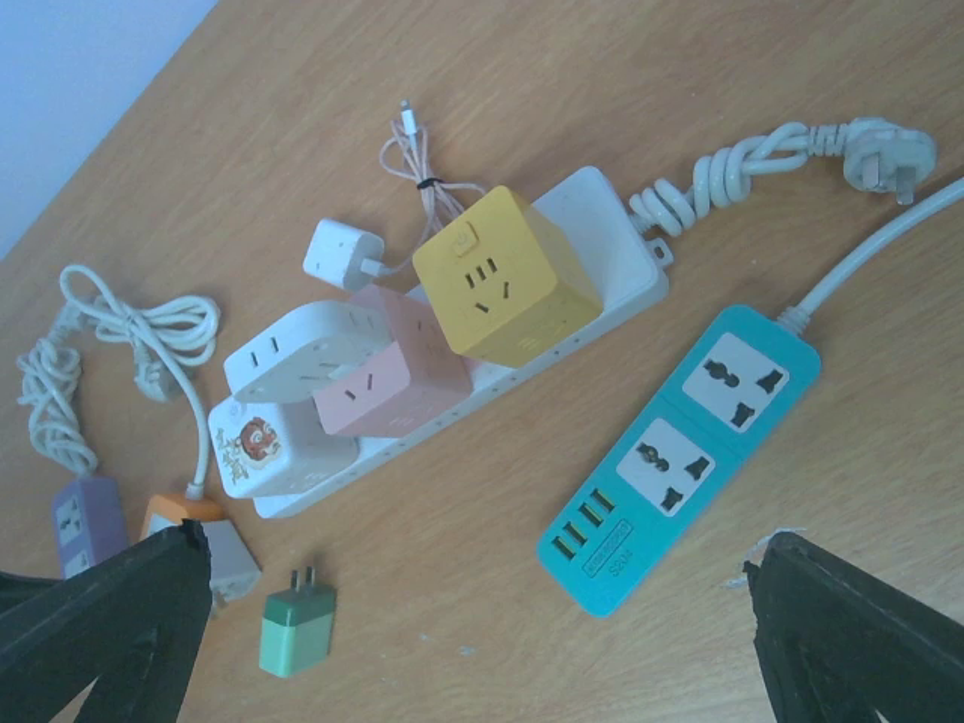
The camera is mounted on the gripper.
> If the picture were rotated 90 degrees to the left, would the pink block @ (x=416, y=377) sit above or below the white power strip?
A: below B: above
A
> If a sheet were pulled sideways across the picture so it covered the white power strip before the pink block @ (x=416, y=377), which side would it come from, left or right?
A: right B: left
A
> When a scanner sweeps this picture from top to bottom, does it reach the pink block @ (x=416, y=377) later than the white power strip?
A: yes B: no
A
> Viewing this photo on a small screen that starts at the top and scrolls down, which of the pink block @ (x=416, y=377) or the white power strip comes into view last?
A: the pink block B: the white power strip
A
